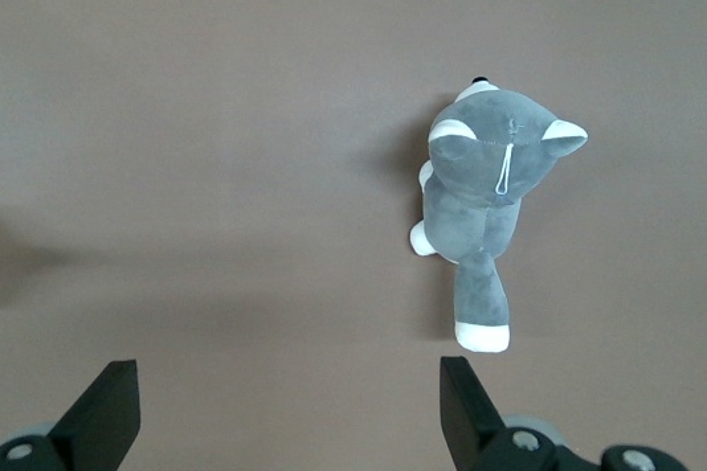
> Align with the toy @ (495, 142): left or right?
Right.
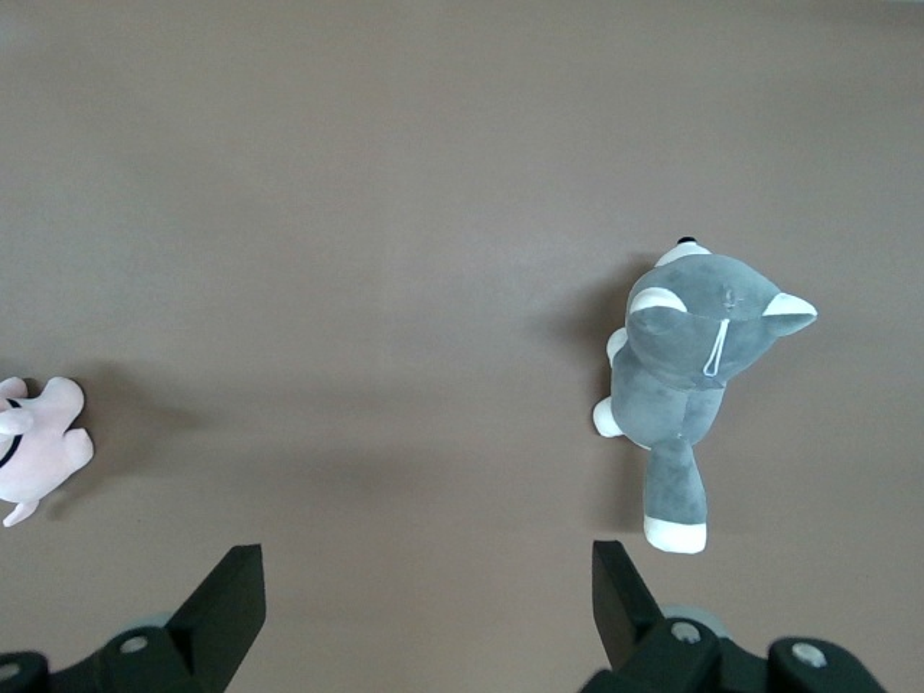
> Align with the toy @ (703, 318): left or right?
Right.
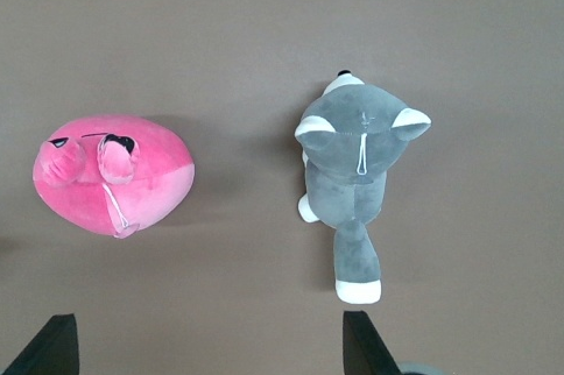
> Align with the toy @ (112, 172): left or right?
Left.
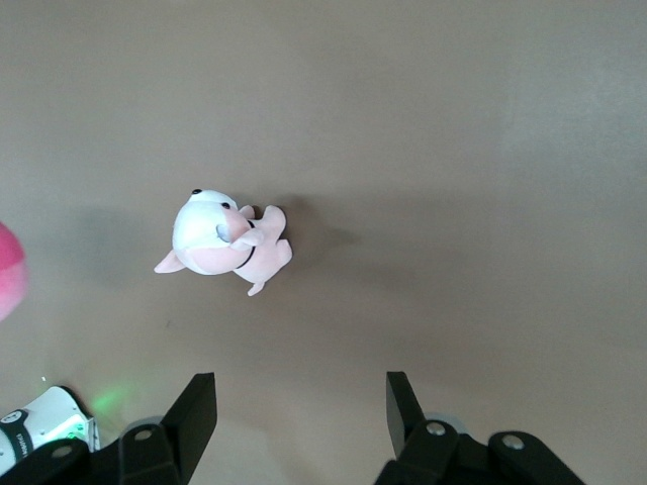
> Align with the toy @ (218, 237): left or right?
Left.
